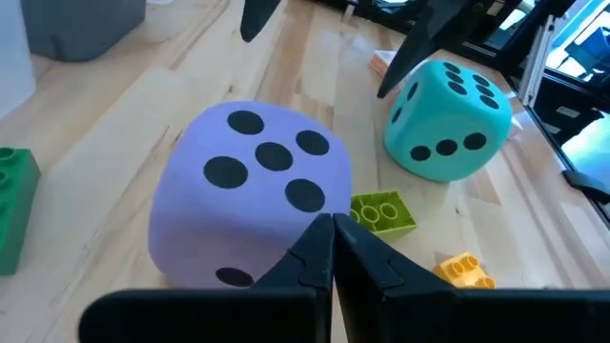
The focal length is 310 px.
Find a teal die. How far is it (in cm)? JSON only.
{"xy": [448, 128], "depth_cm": 24.6}
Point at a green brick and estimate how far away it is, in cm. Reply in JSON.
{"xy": [20, 171], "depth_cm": 15.7}
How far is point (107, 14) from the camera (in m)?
0.25
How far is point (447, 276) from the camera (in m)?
0.20
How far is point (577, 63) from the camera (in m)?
3.32
